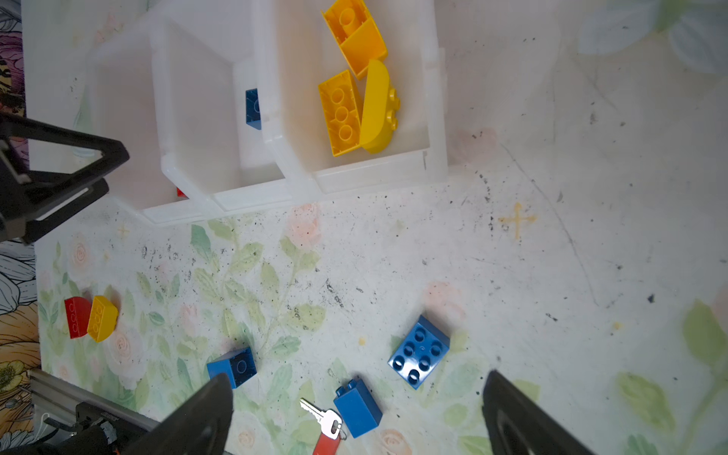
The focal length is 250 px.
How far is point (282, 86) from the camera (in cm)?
18.9
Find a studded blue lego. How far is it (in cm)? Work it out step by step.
Position in the image: (421, 353)
Opposite edges: (400, 375), (438, 329)
Apparent size = sqrt((438 - 400)^2 + (375 - 329)^2) = 60 px
Actual size: about 5.1 cm
Depth = focal length * actual size / apparent size = 250 * 5.1 / 60 = 21.2 cm
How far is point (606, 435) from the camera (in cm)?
18.8
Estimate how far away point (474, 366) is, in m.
0.219
